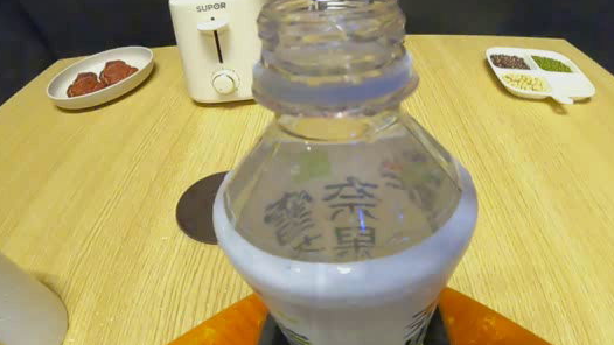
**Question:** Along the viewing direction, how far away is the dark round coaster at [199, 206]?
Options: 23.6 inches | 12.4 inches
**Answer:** 12.4 inches

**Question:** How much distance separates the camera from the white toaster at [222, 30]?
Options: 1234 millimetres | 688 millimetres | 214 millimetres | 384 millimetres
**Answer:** 384 millimetres

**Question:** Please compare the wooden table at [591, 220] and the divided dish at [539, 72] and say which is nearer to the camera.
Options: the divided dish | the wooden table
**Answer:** the wooden table

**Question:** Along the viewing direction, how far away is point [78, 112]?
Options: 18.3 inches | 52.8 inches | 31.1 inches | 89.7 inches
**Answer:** 18.3 inches

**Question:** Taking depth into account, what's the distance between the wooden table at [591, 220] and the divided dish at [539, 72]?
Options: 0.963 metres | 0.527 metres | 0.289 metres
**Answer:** 0.289 metres

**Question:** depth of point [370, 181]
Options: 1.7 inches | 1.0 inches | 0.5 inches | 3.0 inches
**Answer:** 3.0 inches

